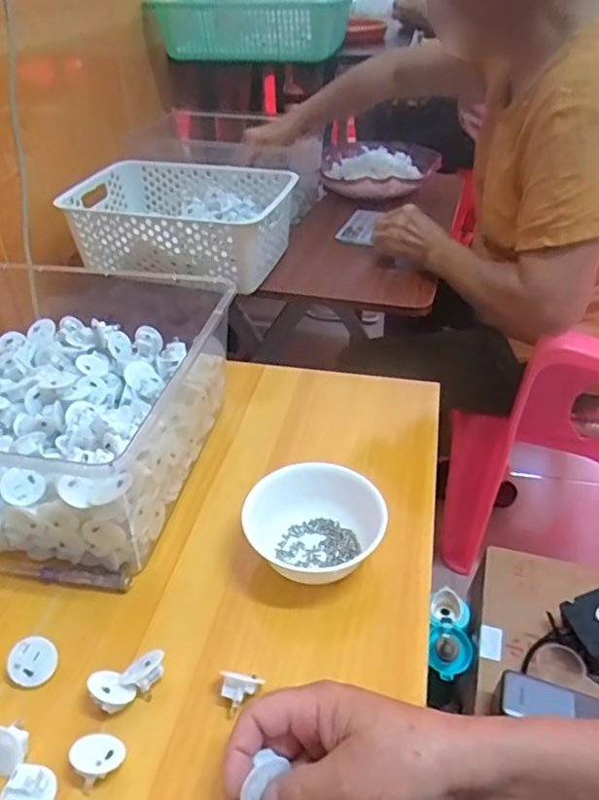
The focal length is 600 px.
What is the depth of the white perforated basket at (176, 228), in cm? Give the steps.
Edge pixels: (55, 198), (289, 237)
Actual span ≈ 35.2 cm
Span in the image = √((289 − 55)² + (237 − 198)²) = 237 px
Distance from the camera = focal length × actual span / span in the image = 600 × 35.2 / 237 = 89.1 cm
